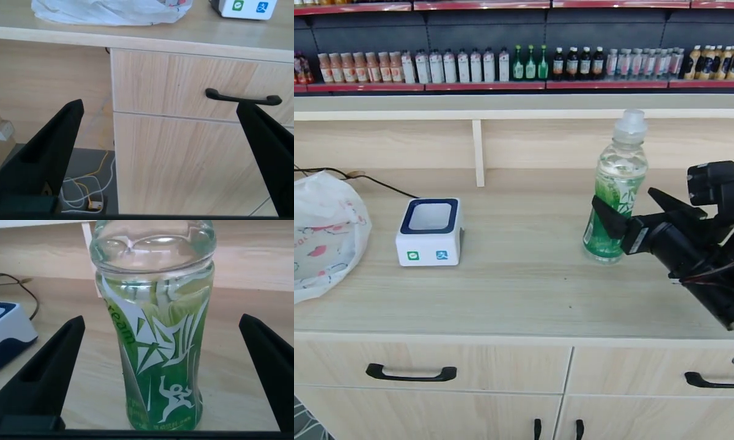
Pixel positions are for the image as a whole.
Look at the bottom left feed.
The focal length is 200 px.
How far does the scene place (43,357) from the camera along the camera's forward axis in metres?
0.087

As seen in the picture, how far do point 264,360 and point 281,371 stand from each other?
1.4cm

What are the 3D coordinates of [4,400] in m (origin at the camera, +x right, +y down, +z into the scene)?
(-0.048, 0.024, 0.068)

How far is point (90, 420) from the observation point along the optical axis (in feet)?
0.779

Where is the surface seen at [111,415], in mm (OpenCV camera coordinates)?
(-42, 103, 239)

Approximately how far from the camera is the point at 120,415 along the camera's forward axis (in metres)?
0.239

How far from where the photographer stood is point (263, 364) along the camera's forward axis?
98 millimetres

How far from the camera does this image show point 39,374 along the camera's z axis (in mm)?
83

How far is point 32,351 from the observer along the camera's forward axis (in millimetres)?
348

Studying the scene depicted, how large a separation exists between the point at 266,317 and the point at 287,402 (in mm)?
317

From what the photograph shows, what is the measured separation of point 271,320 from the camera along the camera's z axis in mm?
346

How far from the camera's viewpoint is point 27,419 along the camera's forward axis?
0.061 m

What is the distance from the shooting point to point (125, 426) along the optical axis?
226 millimetres

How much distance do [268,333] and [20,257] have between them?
77.6cm

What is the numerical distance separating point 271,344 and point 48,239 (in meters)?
0.659

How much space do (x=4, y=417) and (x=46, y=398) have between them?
0.050 feet

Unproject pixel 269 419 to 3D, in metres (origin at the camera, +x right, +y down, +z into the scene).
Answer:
(0.132, 0.097, 0.213)
